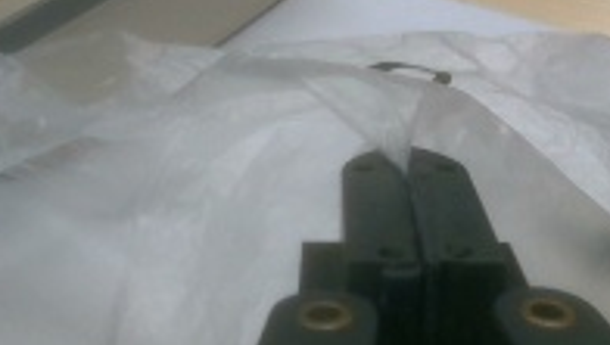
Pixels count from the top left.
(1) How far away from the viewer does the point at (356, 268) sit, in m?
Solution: 0.078
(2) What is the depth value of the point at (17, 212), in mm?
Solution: 341
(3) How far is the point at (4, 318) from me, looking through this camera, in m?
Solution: 0.297
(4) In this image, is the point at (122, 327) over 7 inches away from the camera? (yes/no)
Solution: yes
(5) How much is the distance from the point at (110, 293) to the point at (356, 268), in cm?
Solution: 24.4
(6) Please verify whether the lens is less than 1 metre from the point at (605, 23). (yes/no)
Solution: yes
